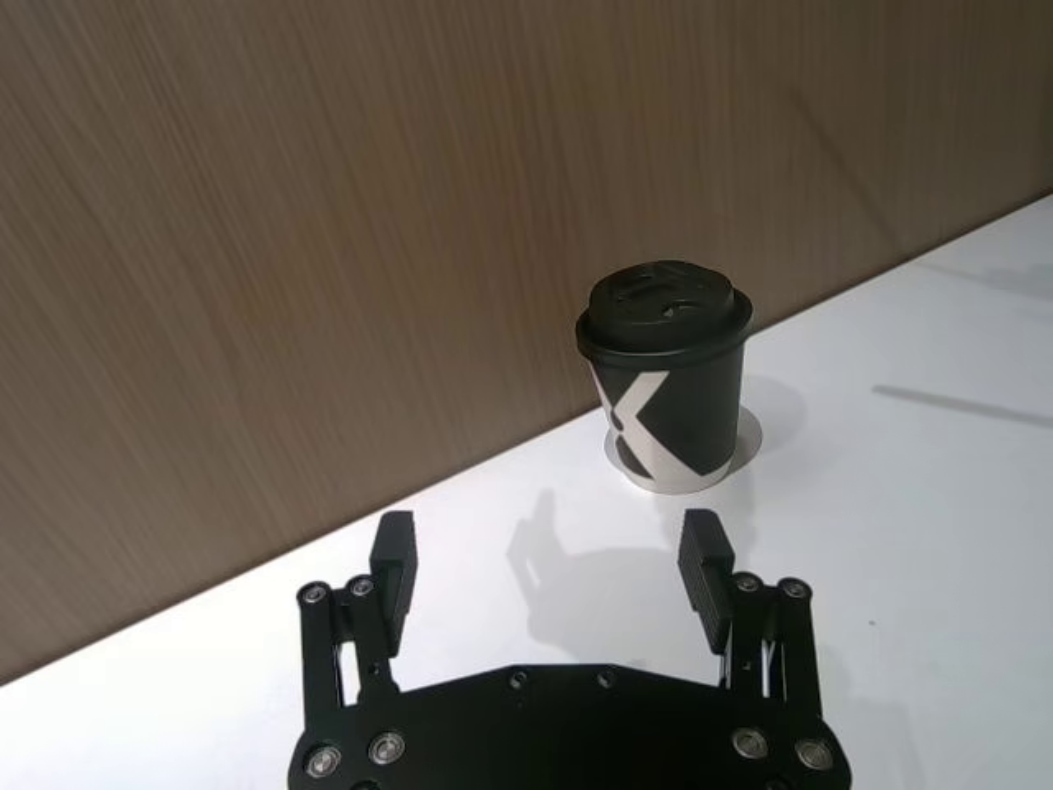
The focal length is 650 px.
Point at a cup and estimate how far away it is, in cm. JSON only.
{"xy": [663, 328], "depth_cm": 29.6}
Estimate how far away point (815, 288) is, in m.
0.51
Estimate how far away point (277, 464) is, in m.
0.36
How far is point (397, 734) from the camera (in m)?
0.12
